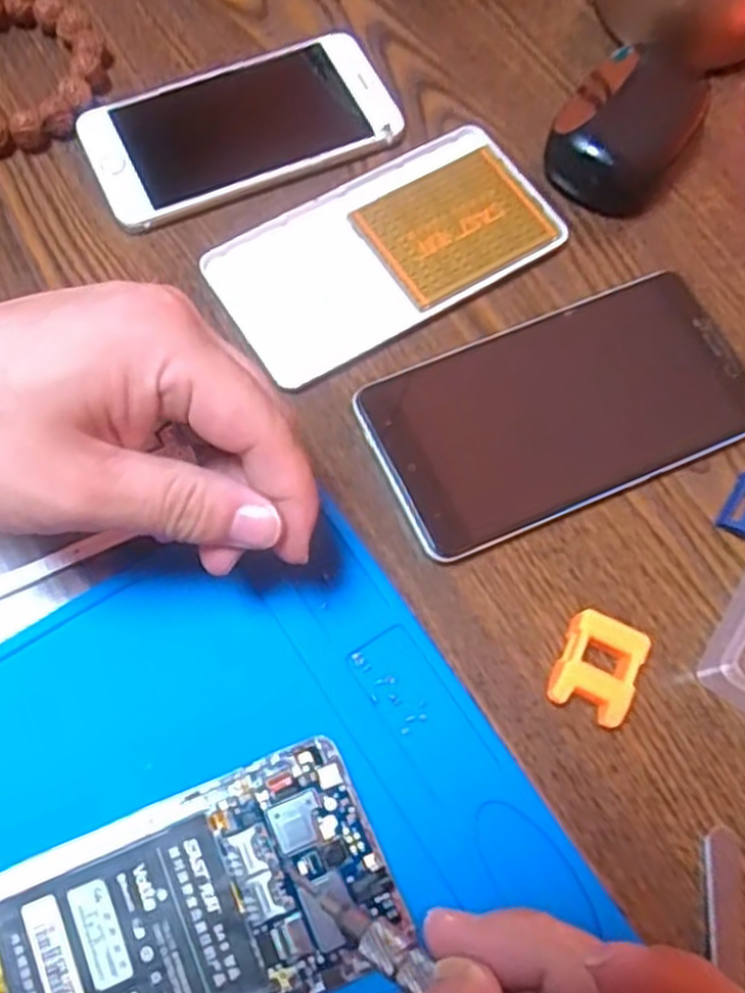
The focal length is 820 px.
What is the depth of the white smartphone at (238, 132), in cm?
36.7
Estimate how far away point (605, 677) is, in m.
0.281
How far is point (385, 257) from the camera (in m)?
0.343
